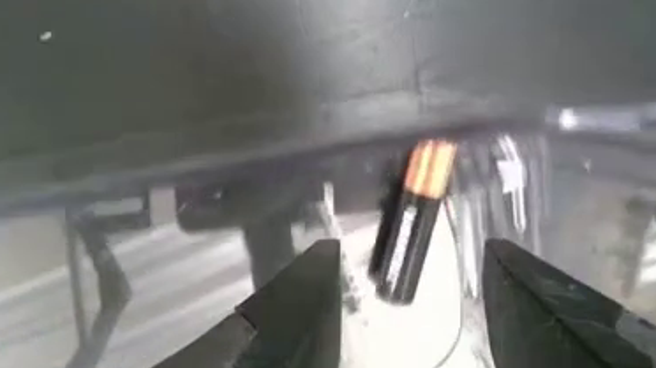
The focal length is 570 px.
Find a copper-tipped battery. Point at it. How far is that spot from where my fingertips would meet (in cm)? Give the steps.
Where the fingertips would meet: pixel (411, 265), depth ≈ 10.9 cm
Copper-tipped battery: pixel (404, 235), depth ≈ 15.2 cm
Forward = object depth - fingertip depth = 15.2 - 10.9 = 4.3 cm
Right of the fingertips ≈ 0.2 cm
Down from the fingertips ≈ -0.1 cm
Distance = sqrt(forward^2 + right^2 + down^2) = sqrt(4.3^2 + 0.2^2 + (-0.1)^2) = 4.3 cm
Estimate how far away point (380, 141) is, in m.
0.152
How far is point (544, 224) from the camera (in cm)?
16.8
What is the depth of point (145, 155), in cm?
14.2
